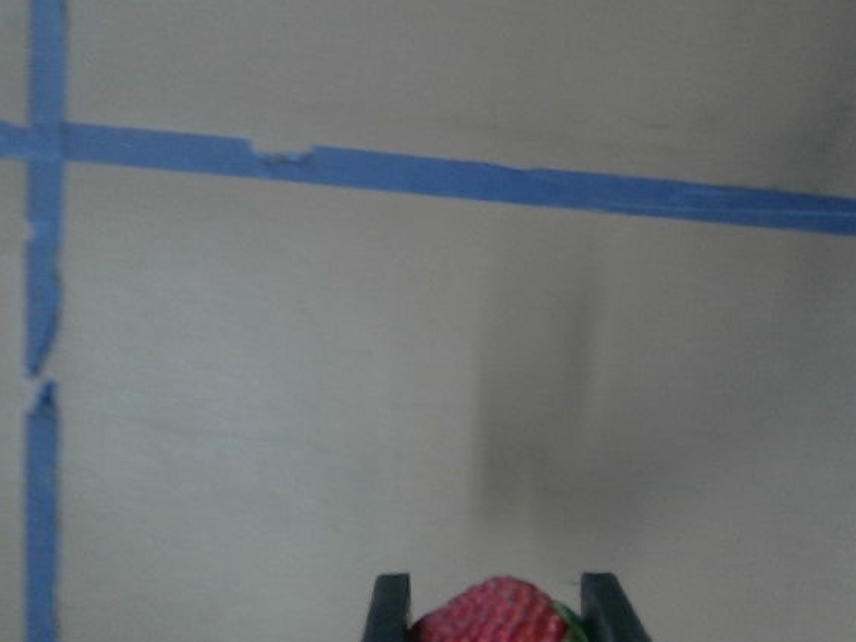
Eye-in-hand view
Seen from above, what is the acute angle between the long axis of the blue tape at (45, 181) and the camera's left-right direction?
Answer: 86 deg
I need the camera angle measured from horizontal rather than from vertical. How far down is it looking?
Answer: 86 deg
